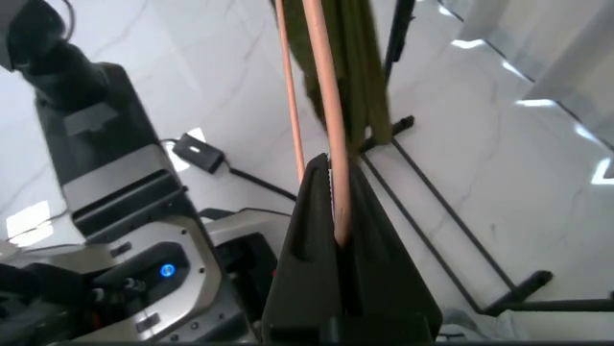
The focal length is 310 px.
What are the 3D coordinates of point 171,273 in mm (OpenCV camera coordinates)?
(-182, 137, 421)

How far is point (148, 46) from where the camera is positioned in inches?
62.62

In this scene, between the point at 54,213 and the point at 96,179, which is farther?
the point at 54,213

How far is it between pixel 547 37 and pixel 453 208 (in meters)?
0.750

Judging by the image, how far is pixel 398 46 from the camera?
80.8cm

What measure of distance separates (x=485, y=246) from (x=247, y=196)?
2.883 ft

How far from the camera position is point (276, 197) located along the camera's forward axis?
1.197m

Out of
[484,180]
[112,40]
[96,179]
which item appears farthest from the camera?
[112,40]

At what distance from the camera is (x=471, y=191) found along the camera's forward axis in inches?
45.22

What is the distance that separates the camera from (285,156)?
1.275 metres

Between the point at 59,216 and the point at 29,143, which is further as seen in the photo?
the point at 29,143

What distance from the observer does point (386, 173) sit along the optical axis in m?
1.207

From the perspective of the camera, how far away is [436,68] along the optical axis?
4.575 feet

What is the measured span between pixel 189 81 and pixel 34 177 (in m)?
0.774

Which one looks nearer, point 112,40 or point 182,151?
point 182,151

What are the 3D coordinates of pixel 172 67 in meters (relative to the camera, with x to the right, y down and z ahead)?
(-0.649, -0.517, 1.517)

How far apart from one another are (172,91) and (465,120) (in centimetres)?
131.3

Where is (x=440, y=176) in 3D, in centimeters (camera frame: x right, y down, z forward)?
(52.3, 1.3, 118.5)

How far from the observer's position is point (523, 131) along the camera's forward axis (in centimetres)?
123.0

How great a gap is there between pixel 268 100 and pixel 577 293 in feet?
4.366

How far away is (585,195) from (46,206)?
2.067m

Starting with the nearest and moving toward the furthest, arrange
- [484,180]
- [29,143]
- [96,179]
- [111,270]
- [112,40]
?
1. [111,270]
2. [96,179]
3. [484,180]
4. [29,143]
5. [112,40]

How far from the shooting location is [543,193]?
3.680ft
